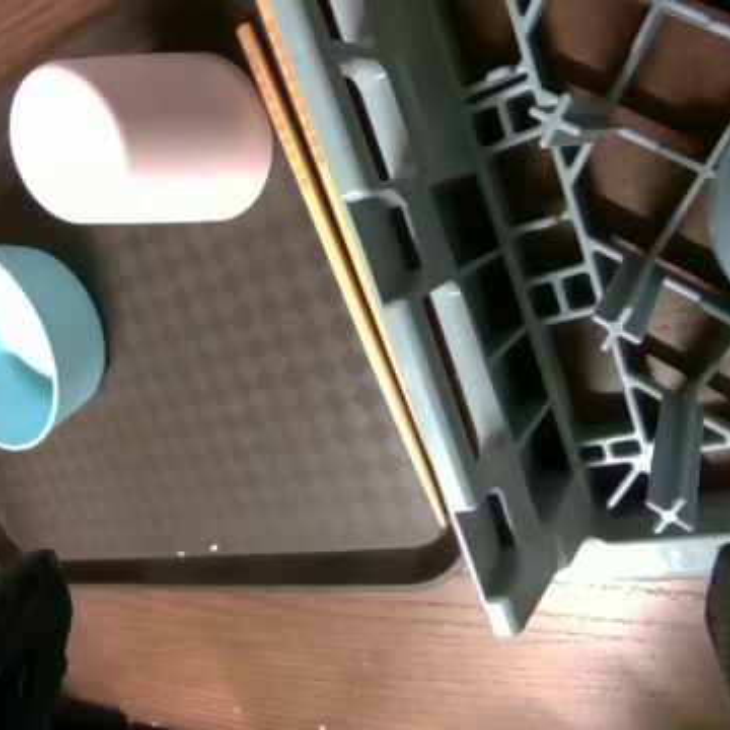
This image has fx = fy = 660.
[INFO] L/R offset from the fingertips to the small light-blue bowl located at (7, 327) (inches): left: 9.1
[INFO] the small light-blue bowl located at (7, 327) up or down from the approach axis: down
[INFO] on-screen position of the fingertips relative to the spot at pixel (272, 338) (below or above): below
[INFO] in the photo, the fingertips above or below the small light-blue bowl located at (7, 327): below
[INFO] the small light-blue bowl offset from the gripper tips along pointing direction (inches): 12.1
